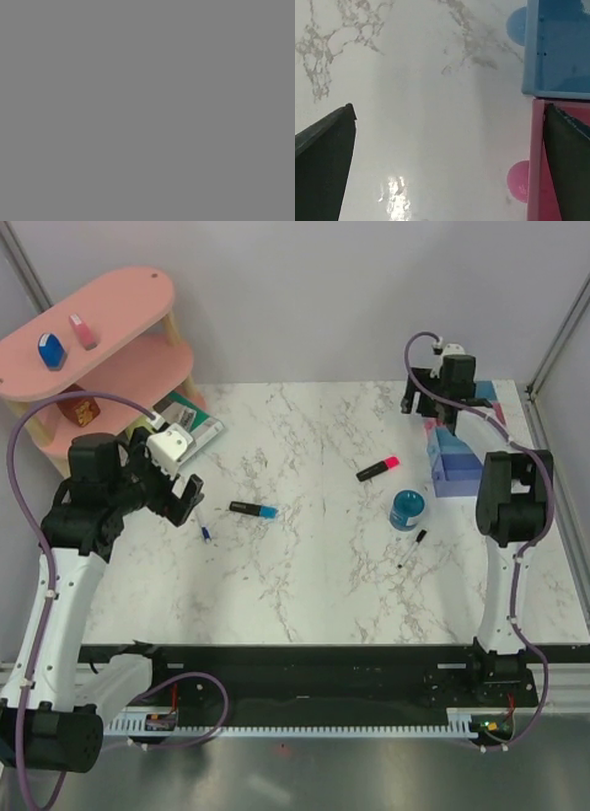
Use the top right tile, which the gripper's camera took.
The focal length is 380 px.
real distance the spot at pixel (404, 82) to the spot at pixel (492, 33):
62 mm
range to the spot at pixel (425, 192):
234 mm
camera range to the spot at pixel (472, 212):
227 mm
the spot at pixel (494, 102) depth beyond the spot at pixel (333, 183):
97 mm
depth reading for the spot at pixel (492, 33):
223 mm
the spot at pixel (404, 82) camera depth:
238 mm
